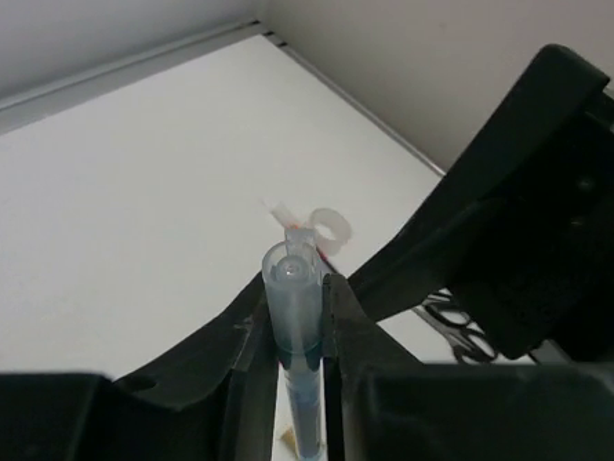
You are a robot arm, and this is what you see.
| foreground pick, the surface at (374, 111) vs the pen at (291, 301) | the pen at (291, 301) |
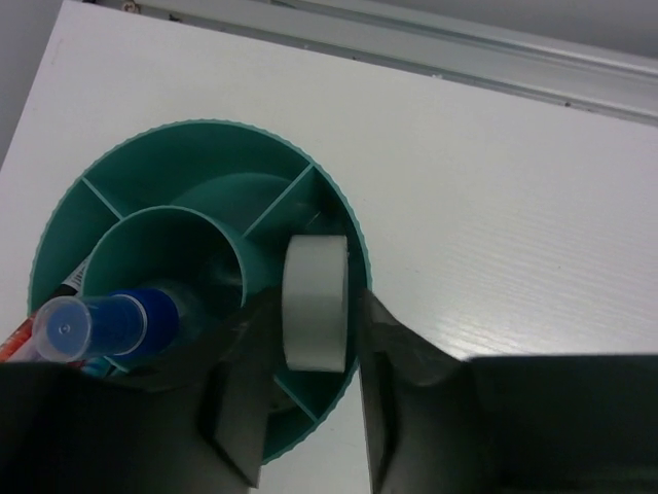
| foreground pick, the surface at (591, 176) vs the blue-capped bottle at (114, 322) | the blue-capped bottle at (114, 322) |
